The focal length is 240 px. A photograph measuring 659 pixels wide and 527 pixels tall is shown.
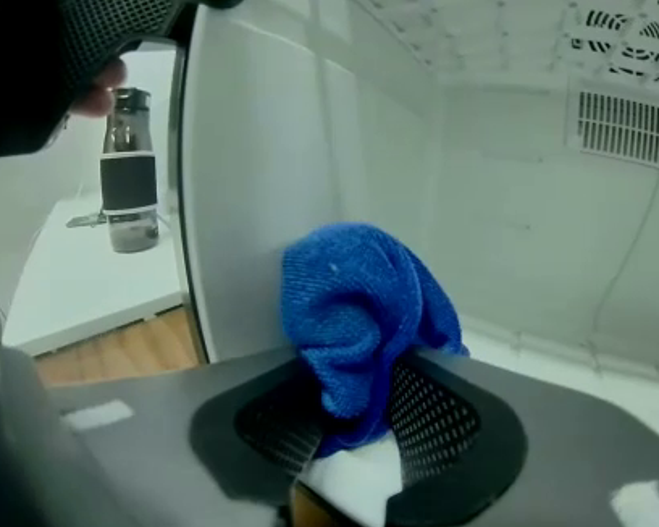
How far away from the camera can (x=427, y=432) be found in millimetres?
80

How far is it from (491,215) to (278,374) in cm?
20.9

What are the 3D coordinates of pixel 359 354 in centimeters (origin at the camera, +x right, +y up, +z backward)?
(1.0, -3.4, -8.9)

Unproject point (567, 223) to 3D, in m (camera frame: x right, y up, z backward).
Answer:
(0.198, 0.026, -0.146)

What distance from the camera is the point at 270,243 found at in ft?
0.35

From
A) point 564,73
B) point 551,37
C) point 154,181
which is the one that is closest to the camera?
point 551,37

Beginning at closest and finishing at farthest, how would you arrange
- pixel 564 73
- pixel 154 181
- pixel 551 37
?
pixel 551 37, pixel 564 73, pixel 154 181

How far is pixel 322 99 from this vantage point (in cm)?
9.8

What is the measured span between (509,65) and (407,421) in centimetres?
23.6

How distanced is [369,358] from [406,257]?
0.138 feet

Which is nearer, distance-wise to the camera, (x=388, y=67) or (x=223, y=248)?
(x=223, y=248)

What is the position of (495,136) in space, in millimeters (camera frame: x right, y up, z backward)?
(144, 108, -165)

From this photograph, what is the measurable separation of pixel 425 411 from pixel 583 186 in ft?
0.69

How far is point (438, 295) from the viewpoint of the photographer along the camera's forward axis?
10.0 centimetres

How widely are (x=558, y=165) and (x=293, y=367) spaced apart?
23.6 cm

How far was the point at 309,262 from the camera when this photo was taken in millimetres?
95

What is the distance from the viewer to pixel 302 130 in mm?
98

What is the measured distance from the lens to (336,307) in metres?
0.09

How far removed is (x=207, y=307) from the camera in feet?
0.32

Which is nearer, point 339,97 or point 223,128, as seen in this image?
point 223,128

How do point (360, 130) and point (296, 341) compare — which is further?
point (360, 130)

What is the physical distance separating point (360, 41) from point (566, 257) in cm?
23.1

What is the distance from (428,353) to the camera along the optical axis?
92 mm
